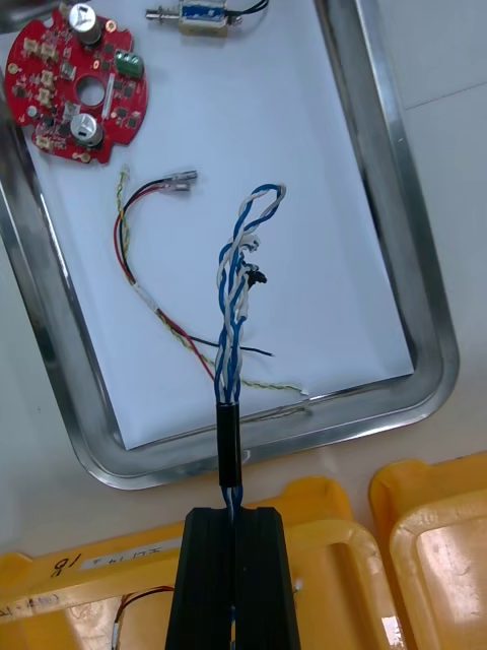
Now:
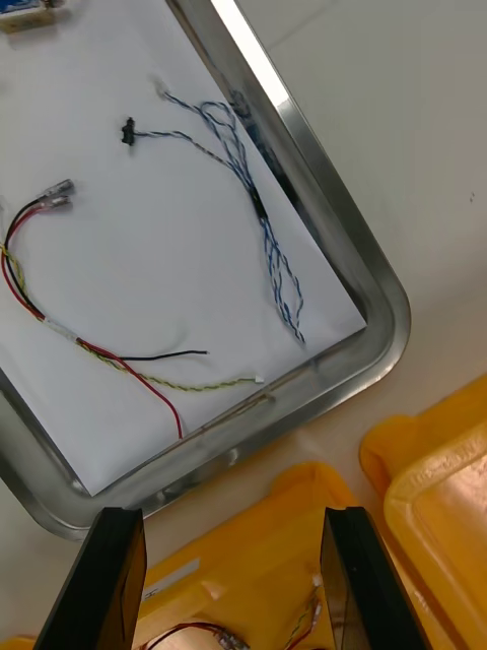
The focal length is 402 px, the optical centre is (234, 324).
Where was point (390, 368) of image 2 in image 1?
[426, 415]
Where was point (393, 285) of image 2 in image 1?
[450, 346]
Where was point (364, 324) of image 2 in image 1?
[412, 371]
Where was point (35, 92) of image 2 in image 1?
[190, 89]
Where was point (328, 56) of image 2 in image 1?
[451, 131]
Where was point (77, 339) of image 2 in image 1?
[157, 310]
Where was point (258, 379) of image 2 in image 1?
[303, 391]
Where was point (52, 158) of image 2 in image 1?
[186, 149]
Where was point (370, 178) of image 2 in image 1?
[455, 246]
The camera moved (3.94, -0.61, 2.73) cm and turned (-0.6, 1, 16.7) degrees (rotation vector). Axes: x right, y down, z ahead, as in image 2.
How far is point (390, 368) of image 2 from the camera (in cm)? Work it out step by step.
Match in image 1: (426, 415)
Lens distortion: small
Without the rotation = (426, 415) rotated by (0.6, -1, -16.7) degrees = (434, 353)
Shift in x = 434 - 390 = 44 px
Pixels from centre = 434 - 234 = 200 px
Depth = (focal length * move right - pixels from centre * move ahead) / shift = (402 * 3.94 - 200 * 2.73) / 44 = (1583.88 - 546) / 44 = 1037.88 / 44 = 23.6 cm
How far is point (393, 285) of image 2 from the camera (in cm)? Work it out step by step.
Match in image 1: (450, 346)
Lens distortion: small
Without the rotation = (450, 346) rotated by (0.6, -1, -16.7) degrees = (438, 280)
Shift in x = 438 - 393 = 45 px
Pixels from centre = 438 - 234 = 204 px
Depth = (focal length * move right - pixels from centre * move ahead) / shift = (402 * 3.94 - 204 * 2.73) / 45 = (1583.88 - 556.92) / 45 = 1026.96 / 45 = 22.8 cm
